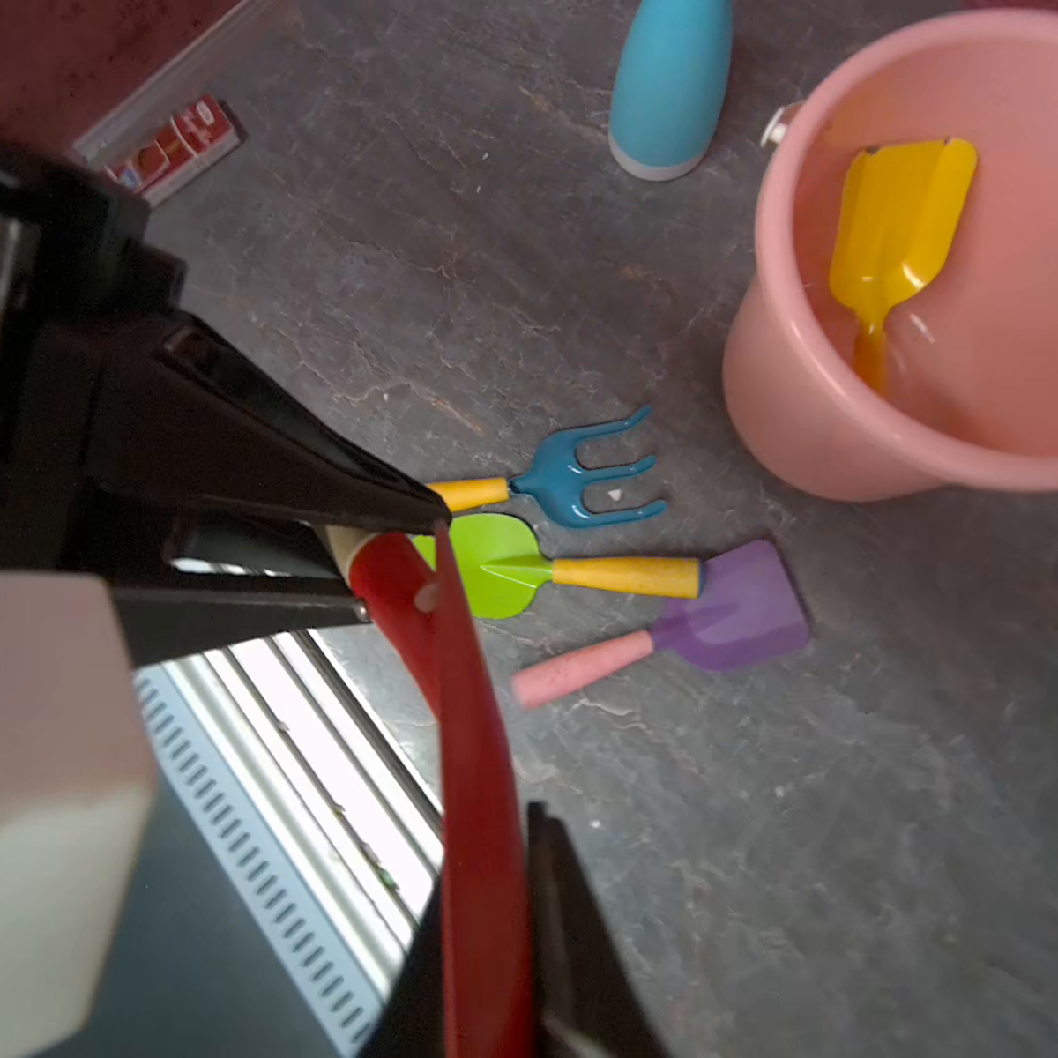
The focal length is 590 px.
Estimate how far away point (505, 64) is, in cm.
51.1
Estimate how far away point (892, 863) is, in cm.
38.9
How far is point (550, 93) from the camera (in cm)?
50.3
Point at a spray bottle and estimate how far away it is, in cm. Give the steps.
Position in the image: (672, 81)
Endpoints: (615, 78), (725, 96)
Apparent size = √((725 - 615)² + (96 - 78)²) = 111 px
Physical size ≈ 7.8 cm
Distance = focal length · physical size / apparent size = 590 · 7.8 / 111 = 41.5 cm
